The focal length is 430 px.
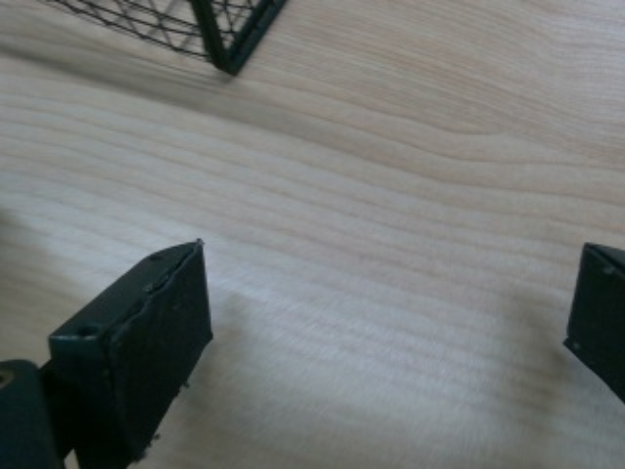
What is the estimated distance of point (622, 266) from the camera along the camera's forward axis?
2.73 inches

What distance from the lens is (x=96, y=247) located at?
0.394 ft

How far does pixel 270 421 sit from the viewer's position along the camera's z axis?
98 mm

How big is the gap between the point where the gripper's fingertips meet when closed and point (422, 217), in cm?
1.7

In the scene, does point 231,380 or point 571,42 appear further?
point 571,42

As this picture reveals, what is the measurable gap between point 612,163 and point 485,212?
0.145 ft

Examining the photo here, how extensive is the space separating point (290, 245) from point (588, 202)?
3.38 inches

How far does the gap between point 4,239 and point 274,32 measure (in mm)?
104

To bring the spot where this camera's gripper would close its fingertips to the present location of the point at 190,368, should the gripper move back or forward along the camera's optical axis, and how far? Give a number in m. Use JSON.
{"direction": "back", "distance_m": 0.029}

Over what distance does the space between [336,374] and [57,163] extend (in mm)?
103

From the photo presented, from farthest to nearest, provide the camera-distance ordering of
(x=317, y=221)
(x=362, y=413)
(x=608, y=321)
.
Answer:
(x=317, y=221), (x=362, y=413), (x=608, y=321)

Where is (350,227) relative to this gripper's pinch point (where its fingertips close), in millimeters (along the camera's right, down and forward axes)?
(-8, -8, 6)

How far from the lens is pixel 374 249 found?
11.4 centimetres

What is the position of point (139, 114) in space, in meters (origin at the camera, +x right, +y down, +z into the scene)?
(-0.054, -0.038, 0.138)

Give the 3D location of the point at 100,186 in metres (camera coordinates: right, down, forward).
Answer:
(-0.061, -0.014, 0.128)

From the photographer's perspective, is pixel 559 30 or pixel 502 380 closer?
pixel 502 380

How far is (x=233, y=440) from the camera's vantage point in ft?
0.319

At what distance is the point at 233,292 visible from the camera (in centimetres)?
11.2

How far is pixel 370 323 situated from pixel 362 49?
0.094 m

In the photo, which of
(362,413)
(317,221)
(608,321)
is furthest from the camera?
(317,221)

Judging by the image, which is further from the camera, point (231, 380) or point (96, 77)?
point (96, 77)

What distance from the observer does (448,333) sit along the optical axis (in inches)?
4.05

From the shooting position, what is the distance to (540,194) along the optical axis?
11.7 cm

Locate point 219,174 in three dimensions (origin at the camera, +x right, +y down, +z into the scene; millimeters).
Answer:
(-27, -17, 127)

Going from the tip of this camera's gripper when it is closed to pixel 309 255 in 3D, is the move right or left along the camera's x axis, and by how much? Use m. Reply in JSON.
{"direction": "left", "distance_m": 0.020}

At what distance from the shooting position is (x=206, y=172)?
128mm

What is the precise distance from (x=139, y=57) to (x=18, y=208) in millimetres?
62
